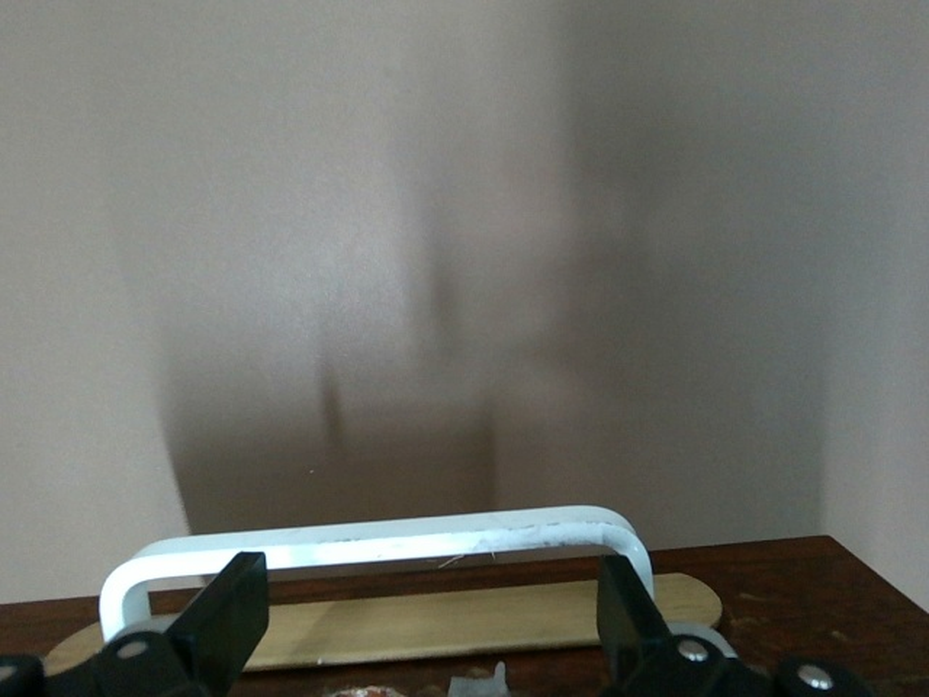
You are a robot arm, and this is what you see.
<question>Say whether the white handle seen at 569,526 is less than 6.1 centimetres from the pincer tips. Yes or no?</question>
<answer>yes</answer>
